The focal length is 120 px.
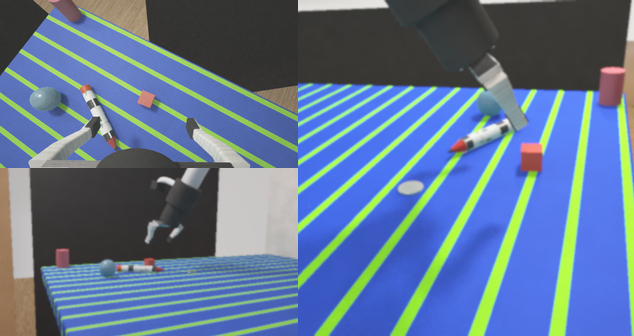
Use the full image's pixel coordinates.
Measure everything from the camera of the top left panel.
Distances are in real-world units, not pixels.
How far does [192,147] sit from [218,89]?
0.107 metres

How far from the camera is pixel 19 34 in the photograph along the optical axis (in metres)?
0.450

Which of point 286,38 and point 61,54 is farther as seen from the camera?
point 286,38

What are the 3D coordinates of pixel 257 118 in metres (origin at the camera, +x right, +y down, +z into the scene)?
(0.178, 0.057, 0.193)

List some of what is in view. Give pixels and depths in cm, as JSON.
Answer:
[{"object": "ball", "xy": [45, 99], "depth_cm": 18.2}, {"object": "cube", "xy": [146, 99], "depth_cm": 18.7}, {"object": "cylinder", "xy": [67, 9], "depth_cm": 22.1}, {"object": "marker", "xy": [99, 112], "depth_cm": 19.4}]

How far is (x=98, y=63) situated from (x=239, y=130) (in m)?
0.274

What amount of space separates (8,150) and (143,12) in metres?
1.467

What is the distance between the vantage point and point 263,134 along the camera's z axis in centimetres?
18.8

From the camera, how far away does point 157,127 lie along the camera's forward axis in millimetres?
199

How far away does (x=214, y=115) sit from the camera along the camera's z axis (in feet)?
0.648

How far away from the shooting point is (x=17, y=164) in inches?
7.86

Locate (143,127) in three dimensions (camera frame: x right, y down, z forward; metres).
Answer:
(-0.010, 0.073, 0.200)

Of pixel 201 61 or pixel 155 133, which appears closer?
pixel 155 133

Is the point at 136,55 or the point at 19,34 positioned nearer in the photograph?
the point at 136,55

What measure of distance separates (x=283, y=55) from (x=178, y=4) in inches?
19.43

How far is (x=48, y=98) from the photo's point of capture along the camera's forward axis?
185 mm

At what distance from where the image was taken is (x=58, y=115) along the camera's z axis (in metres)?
0.212

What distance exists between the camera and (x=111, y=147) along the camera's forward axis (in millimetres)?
197
